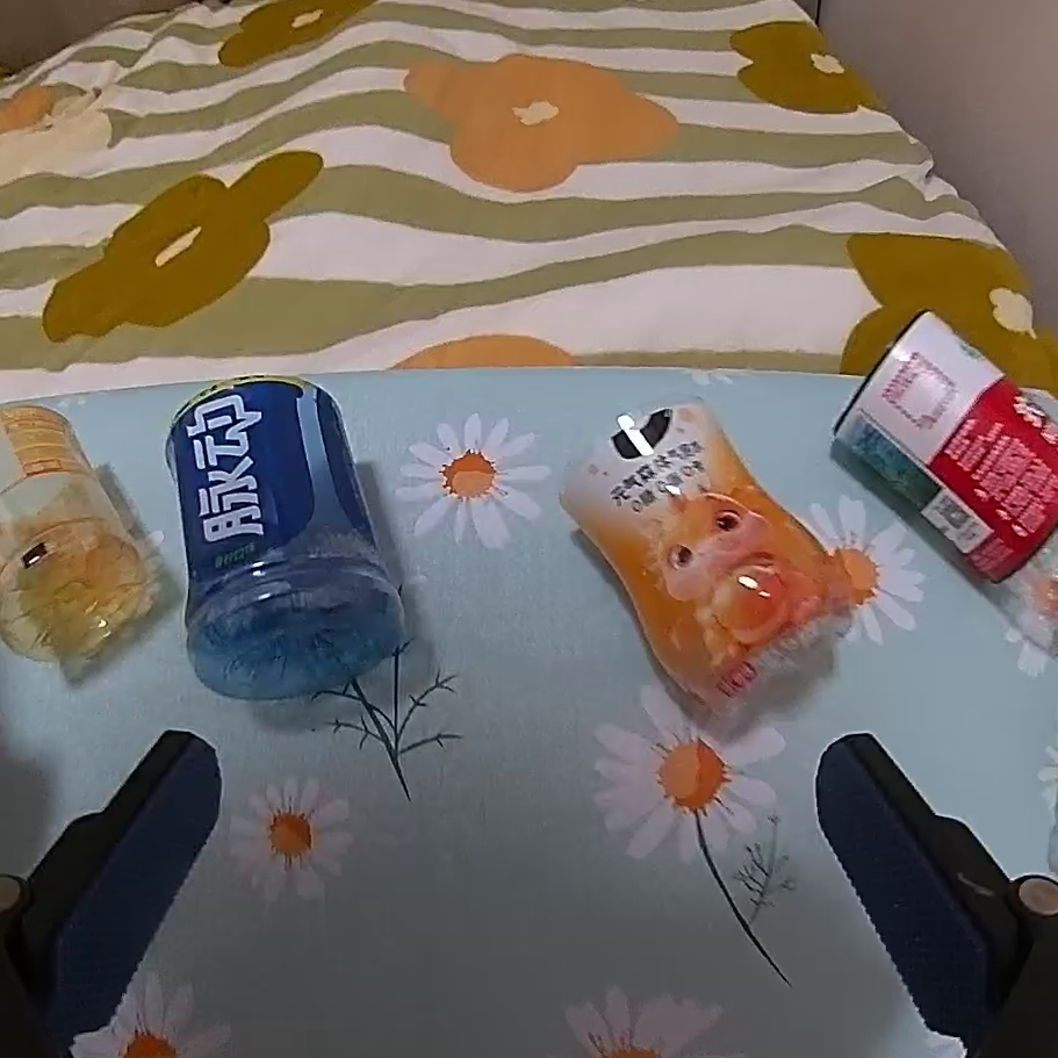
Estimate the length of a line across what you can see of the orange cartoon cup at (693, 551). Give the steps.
Physical size ≈ 5.0 cm
Opposite edges: (633, 604), (764, 491)
Apparent size = √((764 − 633)² + (604 − 491)²) = 173 px
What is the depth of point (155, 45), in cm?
83.6
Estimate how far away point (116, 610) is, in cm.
23.1
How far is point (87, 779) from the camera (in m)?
0.212
